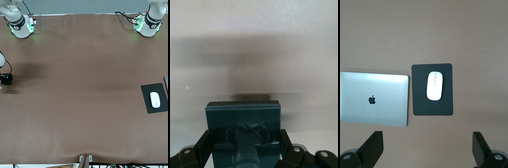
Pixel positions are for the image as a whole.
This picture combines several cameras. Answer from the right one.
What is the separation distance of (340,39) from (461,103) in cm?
56.8

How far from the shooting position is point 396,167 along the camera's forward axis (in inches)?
26.04

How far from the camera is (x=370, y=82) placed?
0.65 metres

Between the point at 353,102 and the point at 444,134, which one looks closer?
the point at 444,134

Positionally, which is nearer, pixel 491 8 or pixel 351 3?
pixel 491 8

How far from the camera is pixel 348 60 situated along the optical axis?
67.0cm

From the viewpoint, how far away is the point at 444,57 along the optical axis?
600 millimetres

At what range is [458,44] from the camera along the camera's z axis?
0.59 m

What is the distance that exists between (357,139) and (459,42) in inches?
23.37

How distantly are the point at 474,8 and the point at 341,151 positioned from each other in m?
0.82

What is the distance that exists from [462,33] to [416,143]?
1.577 feet

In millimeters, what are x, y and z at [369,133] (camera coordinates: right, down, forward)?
(-232, 210, 673)

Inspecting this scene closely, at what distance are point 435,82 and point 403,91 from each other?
132 millimetres

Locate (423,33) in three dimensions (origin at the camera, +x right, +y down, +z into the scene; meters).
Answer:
(-0.002, -0.203, 0.608)

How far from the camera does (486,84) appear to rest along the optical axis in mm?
577

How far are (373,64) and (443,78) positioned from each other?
11.68 inches

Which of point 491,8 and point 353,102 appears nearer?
point 491,8

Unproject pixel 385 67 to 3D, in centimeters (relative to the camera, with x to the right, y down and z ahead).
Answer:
(-15.6, -6.8, 64.3)

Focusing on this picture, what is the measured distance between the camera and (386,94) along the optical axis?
0.64 meters

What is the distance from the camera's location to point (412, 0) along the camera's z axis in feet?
1.99

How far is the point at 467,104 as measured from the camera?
595 millimetres
